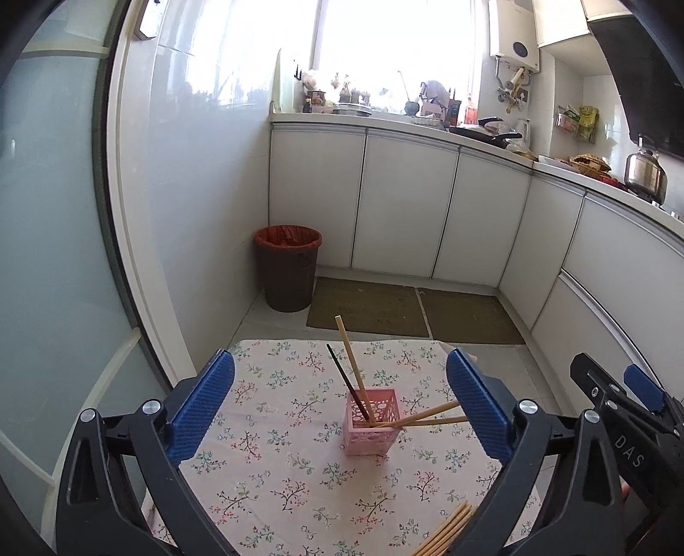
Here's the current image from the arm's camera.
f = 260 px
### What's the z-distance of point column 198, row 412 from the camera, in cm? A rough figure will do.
Roughly 7 cm.

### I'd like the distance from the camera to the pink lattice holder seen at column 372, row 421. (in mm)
That's 341 mm.

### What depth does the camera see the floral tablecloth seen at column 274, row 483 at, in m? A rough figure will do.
The depth is 0.29 m.

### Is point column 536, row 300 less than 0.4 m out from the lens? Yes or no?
no

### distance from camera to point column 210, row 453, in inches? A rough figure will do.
The camera is 12 in from point column 210, row 453.

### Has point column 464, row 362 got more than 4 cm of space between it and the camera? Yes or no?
yes

